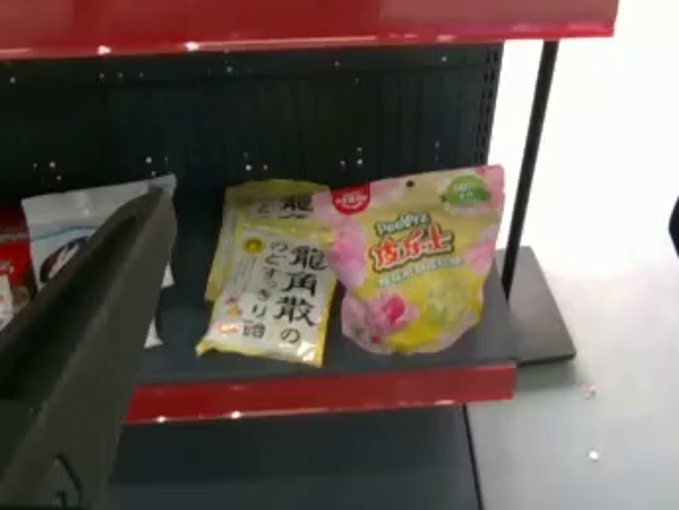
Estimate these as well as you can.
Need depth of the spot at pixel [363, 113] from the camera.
788 millimeters
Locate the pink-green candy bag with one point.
[416, 256]
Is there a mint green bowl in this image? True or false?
False
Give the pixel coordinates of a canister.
No canister in view
